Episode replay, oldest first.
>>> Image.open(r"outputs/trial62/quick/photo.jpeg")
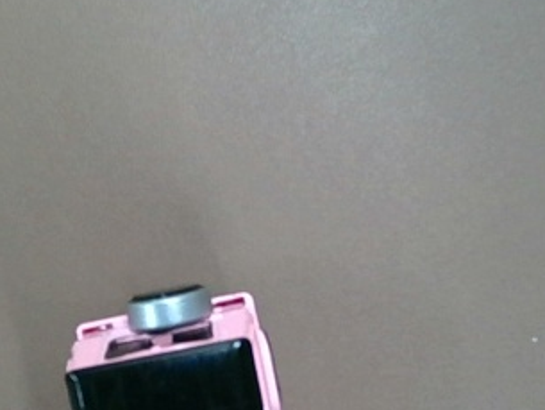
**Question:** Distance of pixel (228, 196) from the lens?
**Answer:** 208 millimeters.

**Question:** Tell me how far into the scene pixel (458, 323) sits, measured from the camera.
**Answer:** 213 millimeters.

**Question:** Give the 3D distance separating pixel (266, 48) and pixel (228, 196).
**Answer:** 45 millimeters.

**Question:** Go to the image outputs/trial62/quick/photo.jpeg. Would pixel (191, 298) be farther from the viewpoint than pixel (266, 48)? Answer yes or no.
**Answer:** No.

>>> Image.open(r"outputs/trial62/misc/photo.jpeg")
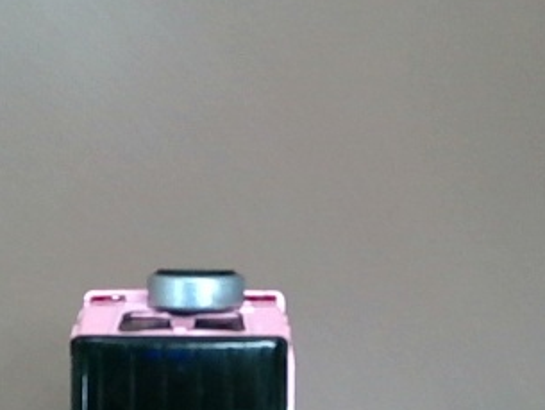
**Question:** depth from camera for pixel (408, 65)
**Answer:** 367 millimeters.

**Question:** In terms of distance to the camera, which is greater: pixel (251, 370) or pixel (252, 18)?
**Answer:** Pixel (252, 18).

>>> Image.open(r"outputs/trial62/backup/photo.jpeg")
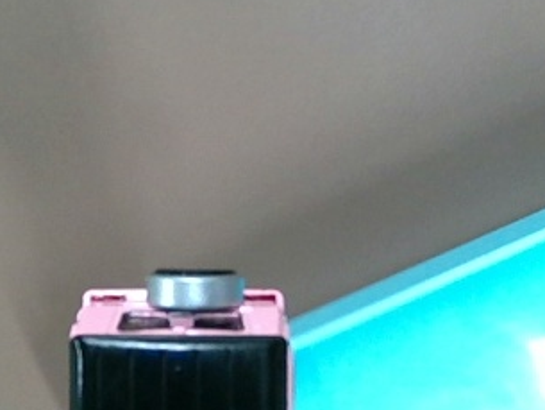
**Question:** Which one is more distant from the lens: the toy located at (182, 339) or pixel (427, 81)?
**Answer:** Pixel (427, 81).

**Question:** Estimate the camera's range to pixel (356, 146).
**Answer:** 384 millimeters.

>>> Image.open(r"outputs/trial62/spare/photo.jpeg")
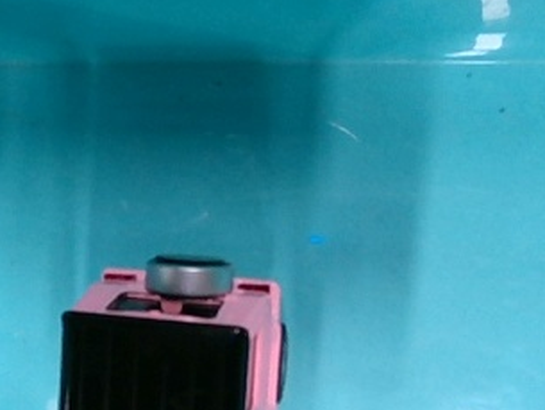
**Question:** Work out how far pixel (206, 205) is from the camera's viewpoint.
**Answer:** 203 millimeters.

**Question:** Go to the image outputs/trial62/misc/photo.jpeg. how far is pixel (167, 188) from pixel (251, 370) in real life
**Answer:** 200 millimeters.

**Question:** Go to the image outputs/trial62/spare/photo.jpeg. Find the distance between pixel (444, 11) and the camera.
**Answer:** 164 millimeters.

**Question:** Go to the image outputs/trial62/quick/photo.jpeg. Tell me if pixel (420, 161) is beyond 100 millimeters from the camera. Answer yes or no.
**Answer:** Yes.

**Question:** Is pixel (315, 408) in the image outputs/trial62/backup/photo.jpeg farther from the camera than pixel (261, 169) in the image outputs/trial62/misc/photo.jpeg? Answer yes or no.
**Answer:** Yes.

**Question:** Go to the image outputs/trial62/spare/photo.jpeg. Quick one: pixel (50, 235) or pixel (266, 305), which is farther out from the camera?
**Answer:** Pixel (50, 235).

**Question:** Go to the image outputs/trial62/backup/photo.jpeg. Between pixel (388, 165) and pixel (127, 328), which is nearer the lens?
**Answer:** Pixel (127, 328).

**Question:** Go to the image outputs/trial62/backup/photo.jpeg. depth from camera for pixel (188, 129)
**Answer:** 389 millimeters.

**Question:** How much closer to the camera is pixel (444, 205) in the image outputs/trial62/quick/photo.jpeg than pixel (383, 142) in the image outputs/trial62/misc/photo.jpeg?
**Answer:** 149 millimeters.

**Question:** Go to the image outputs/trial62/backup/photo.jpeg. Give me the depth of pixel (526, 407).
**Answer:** 385 millimeters.

